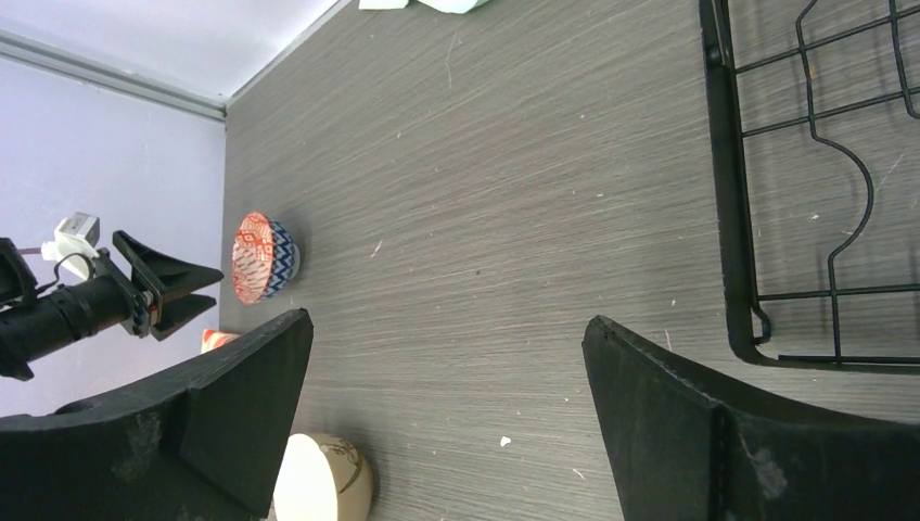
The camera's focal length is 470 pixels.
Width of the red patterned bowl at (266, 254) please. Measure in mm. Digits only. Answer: 85
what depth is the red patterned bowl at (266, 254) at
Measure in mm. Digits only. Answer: 556
